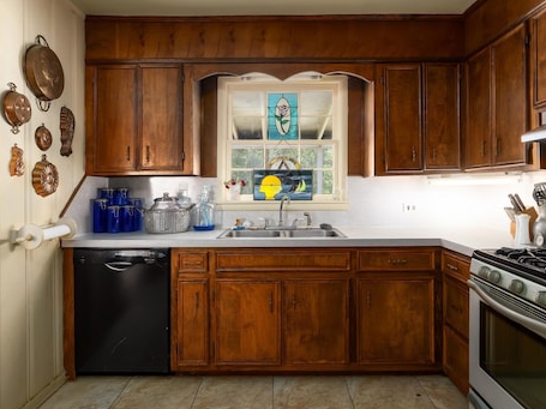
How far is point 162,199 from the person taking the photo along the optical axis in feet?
10.5

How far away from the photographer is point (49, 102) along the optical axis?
2.68m

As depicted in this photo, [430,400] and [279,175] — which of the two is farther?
[279,175]

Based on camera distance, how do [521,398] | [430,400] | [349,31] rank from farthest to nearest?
[349,31] → [430,400] → [521,398]

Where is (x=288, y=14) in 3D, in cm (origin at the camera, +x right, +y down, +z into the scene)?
(11, -134, 306)

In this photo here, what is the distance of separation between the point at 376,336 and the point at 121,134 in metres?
2.26

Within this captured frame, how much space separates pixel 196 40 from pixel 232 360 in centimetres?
223

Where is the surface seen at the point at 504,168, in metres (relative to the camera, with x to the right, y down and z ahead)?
(1.35, -0.21, 2.48)

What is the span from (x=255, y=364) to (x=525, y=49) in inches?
96.5

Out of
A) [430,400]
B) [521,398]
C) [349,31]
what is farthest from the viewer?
[349,31]

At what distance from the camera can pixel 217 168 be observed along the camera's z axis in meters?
3.49

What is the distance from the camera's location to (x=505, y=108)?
2492 mm

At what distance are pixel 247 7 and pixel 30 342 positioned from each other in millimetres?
2487

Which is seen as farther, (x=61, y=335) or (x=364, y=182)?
(x=364, y=182)

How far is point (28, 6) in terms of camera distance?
247 centimetres

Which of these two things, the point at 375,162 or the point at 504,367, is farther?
the point at 375,162

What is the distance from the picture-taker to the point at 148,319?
2.80m

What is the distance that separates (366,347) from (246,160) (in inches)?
67.9

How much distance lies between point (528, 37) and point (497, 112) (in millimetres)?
448

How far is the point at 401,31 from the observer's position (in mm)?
3076

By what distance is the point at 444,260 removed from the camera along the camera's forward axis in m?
2.72

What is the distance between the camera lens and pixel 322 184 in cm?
355

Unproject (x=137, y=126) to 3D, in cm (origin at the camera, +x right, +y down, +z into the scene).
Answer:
(-98, -56, 314)
